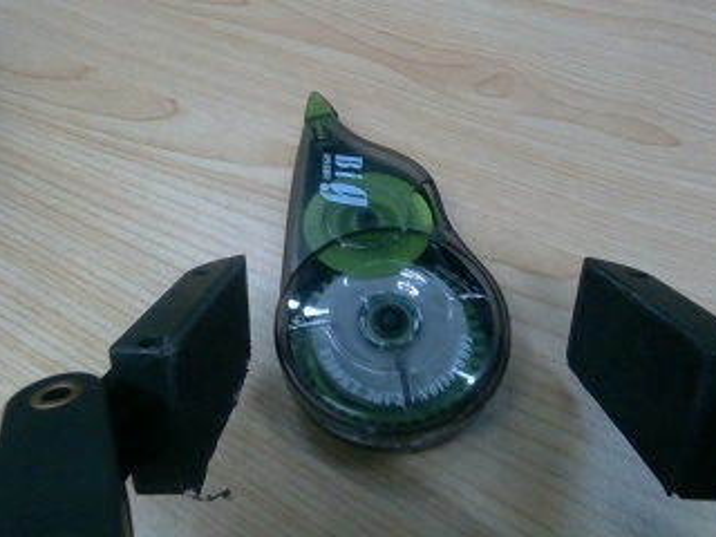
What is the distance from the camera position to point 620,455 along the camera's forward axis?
0.326ft

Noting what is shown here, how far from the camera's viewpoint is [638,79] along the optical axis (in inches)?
6.39

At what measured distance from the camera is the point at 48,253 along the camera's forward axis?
0.129 metres

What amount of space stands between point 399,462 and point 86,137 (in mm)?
135

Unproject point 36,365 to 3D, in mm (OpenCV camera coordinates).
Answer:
(-75, 23, 113)

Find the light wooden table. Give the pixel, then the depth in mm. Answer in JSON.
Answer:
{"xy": [57, 168], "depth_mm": 146}

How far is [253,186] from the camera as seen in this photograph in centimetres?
14.0

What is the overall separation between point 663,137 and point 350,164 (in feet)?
0.326

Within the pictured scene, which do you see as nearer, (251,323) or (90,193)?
(251,323)

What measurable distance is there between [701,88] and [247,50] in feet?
0.512

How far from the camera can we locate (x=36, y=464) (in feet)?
0.170

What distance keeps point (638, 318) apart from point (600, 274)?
0.040ft

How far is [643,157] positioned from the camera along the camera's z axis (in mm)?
143

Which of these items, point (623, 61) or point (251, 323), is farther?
point (623, 61)

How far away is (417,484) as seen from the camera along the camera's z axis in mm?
97

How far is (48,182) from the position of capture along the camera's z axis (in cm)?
14.3

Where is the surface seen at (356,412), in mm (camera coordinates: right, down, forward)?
(0, 28, 94)

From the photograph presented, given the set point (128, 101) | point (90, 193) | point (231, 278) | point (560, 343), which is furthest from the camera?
point (128, 101)
